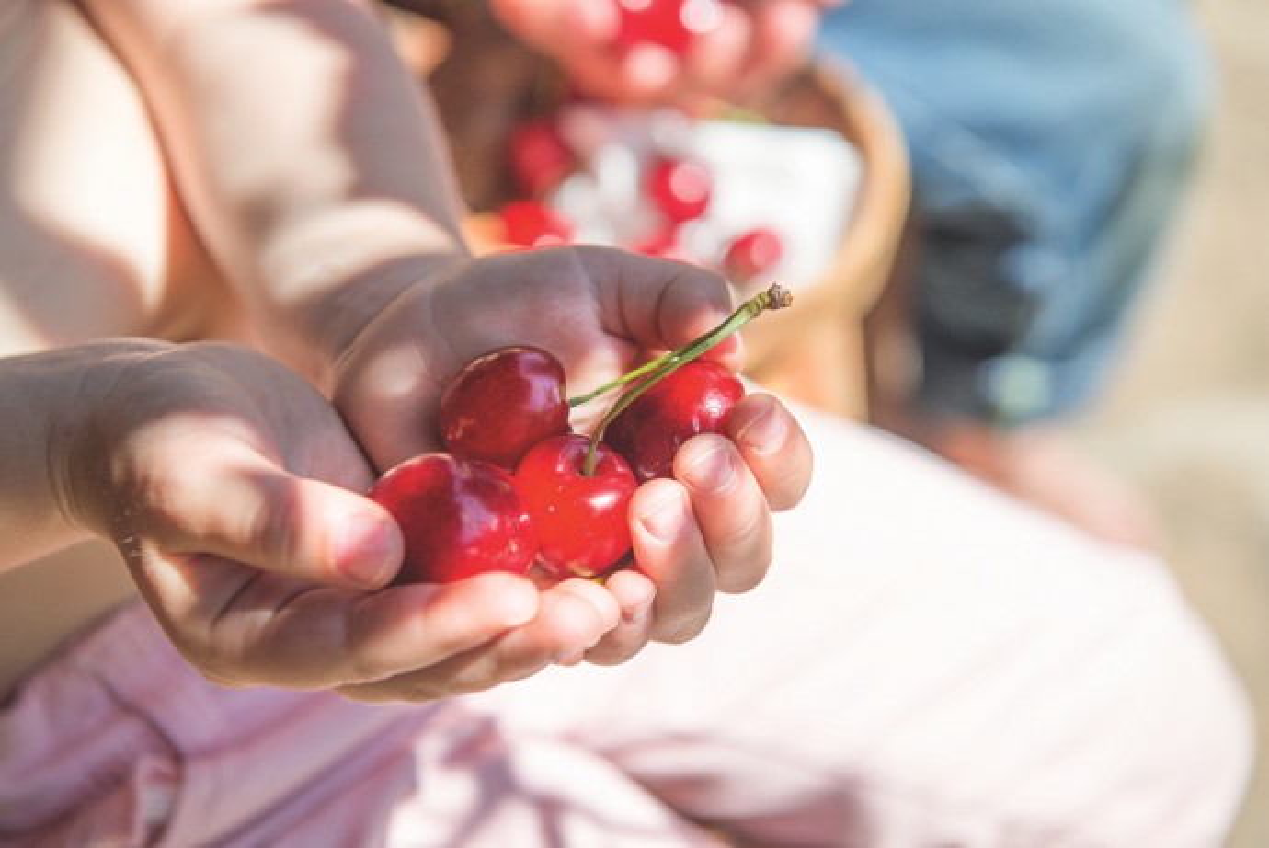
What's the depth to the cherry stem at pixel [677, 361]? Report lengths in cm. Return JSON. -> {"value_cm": 29.9}
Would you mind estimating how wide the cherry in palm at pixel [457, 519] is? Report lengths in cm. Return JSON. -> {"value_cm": 2.4}
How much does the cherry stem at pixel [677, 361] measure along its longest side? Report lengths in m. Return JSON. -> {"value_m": 0.039}
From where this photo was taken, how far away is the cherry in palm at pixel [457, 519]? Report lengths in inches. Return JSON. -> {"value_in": 10.9}
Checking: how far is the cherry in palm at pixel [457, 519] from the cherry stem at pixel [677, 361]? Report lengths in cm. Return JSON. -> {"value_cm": 4.3}
